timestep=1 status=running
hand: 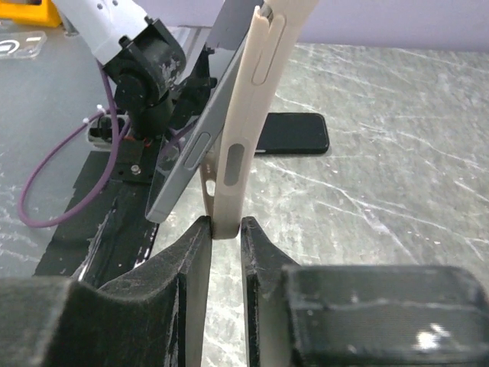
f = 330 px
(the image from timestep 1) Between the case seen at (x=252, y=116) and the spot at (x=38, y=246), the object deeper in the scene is the spot at (x=38, y=246).
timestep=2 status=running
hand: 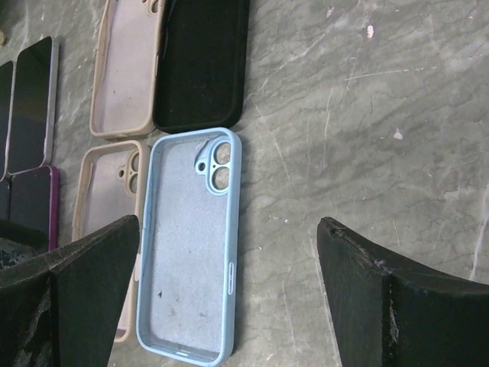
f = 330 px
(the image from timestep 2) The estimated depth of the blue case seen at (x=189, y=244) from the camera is 23cm.
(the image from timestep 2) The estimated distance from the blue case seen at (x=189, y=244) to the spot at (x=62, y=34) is 29cm.
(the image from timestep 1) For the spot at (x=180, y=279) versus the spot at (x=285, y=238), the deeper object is the spot at (x=285, y=238).
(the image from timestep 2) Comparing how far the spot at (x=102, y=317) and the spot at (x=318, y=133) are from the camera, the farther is the spot at (x=318, y=133).
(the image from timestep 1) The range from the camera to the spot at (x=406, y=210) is 40cm.
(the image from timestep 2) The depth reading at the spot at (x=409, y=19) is 19cm.
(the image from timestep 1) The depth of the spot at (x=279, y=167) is 45cm.
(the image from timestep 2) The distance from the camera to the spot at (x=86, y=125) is 31cm.
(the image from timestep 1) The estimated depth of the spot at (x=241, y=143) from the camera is 11cm.
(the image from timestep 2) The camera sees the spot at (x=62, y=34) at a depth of 36cm.
